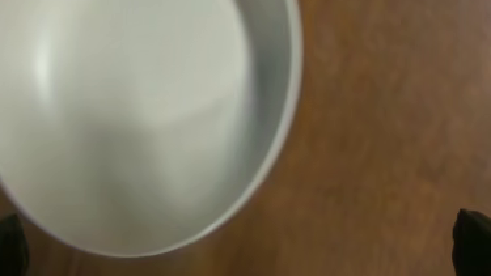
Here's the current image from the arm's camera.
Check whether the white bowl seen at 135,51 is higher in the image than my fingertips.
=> yes
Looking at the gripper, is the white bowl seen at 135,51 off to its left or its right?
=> left
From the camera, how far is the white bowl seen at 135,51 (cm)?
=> 26
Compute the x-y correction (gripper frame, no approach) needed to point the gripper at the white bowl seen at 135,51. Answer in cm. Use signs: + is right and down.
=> -6, 2
